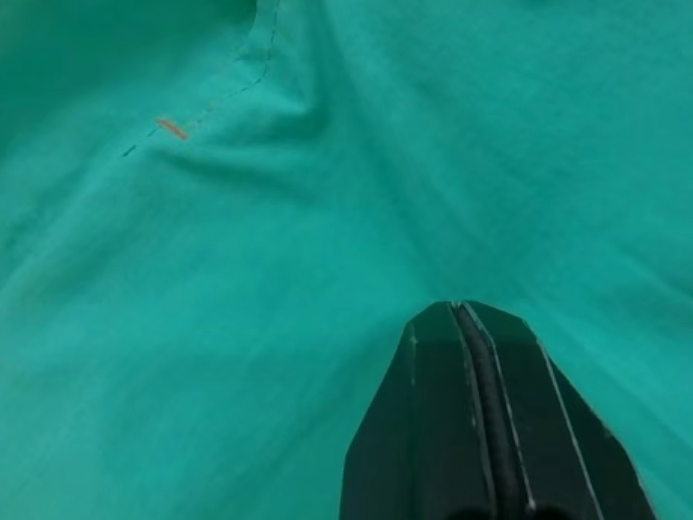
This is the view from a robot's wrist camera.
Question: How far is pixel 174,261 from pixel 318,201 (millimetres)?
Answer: About 26 millimeters apart.

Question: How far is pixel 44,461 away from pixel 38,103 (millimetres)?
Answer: That's roughly 61 millimeters.

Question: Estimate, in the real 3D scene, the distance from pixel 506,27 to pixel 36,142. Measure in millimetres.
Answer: Just about 84 millimeters.

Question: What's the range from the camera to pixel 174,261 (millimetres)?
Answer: Somewhere near 99 millimeters.

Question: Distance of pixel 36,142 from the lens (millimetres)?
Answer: The camera is 109 millimeters from pixel 36,142.

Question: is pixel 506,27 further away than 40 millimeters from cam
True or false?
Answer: True

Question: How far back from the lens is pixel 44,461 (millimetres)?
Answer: Its depth is about 92 millimeters.

